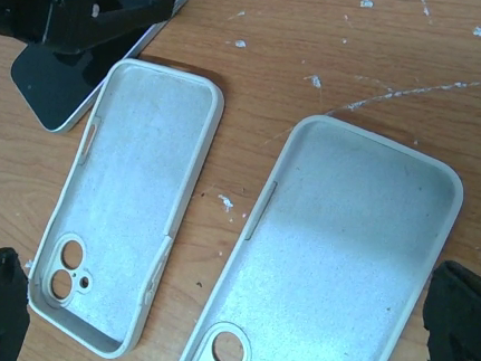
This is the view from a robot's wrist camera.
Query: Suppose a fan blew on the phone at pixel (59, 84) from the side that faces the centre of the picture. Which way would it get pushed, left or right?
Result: left
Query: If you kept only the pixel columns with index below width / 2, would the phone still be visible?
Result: yes
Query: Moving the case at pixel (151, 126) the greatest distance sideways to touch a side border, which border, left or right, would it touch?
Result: right
